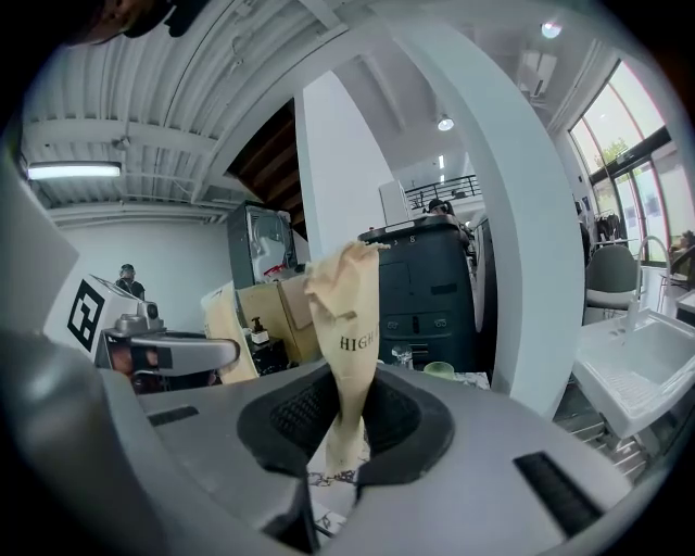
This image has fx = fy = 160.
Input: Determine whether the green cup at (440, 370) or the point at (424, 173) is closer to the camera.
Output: The green cup at (440, 370).
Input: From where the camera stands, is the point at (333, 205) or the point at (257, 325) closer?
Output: The point at (257, 325).
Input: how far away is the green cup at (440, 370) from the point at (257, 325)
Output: 82.9 centimeters.
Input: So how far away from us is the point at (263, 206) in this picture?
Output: 150.5 centimeters.
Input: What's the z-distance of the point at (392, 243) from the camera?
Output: 75.0 centimeters.
